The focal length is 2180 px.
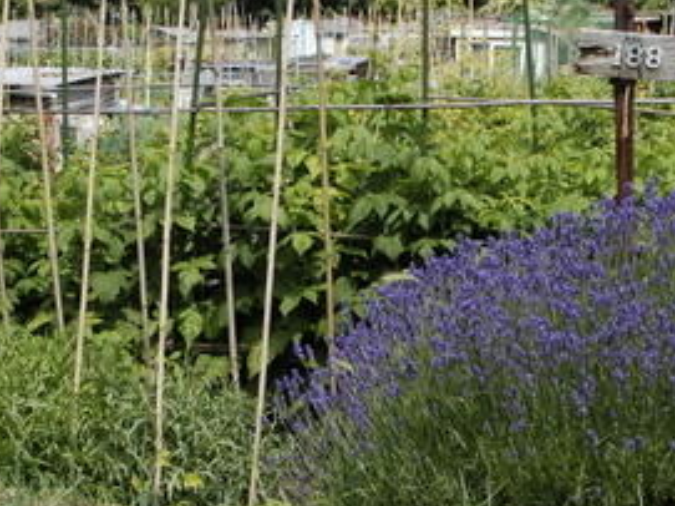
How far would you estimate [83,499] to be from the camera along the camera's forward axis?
6320 millimetres

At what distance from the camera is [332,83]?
8480 millimetres

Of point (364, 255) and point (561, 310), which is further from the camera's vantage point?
point (364, 255)

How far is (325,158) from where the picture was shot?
6998 mm

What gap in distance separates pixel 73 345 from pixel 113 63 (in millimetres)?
12353

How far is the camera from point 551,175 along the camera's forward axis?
7.84 meters

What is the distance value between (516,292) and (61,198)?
2097mm

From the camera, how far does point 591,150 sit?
329 inches

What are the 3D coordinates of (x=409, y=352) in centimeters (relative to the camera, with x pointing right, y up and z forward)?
(21, -29, 625)

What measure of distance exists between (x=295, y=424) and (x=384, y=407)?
0.71 metres

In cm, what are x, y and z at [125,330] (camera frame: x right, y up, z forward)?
(-71, -26, 731)

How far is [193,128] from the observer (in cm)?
744

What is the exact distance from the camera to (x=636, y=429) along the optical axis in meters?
5.87

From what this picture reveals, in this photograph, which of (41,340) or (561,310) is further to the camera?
(41,340)

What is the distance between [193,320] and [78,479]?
1.02m

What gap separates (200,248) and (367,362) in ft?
4.56

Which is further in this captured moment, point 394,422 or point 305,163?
point 305,163

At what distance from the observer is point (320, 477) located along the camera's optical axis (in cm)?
646

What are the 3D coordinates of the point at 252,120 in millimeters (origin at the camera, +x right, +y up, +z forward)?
(-305, 475, 7853)

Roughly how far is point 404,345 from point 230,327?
1.11 metres

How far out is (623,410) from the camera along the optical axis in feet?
19.2
